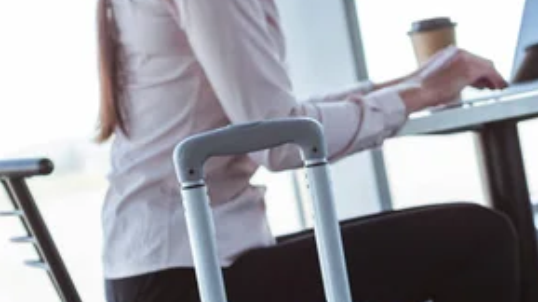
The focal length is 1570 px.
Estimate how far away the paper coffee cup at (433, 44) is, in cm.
220.4
